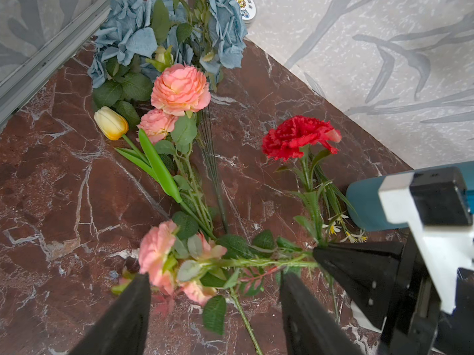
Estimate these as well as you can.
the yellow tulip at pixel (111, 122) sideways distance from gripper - left: 13.9 cm
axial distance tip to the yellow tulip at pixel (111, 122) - 22.5 cm
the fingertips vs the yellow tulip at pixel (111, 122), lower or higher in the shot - lower
